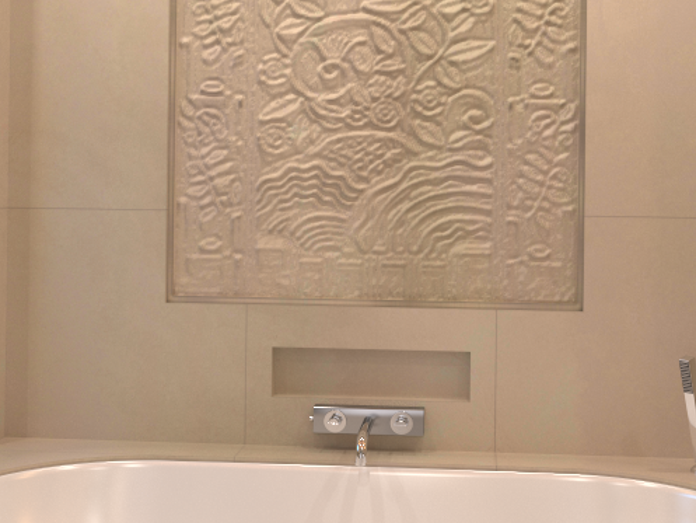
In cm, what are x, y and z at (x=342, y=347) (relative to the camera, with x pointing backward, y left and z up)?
(-320, 1, -22)

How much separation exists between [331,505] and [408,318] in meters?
0.50

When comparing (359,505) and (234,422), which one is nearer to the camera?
(359,505)

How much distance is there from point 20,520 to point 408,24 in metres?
1.53

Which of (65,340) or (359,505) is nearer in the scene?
(359,505)

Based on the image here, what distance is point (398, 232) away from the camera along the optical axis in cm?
320

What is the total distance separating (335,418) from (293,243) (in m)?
0.46

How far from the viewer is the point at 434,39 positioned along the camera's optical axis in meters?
3.16

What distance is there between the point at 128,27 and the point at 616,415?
159 centimetres

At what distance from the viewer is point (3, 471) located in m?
2.94

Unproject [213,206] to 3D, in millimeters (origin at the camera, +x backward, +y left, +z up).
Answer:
(-3238, 350, 143)

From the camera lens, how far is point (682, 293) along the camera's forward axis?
122 inches

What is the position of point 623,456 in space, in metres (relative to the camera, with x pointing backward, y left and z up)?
(-3.14, -0.69, -0.49)

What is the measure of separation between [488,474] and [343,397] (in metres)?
0.43

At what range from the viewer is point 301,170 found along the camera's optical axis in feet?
10.5

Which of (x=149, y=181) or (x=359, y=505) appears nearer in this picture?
(x=359, y=505)

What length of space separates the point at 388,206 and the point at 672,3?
0.88 metres

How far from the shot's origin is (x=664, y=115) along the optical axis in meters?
3.08

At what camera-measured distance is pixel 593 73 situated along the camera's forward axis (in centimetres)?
309

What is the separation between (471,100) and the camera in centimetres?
315

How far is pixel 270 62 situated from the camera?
3.20m
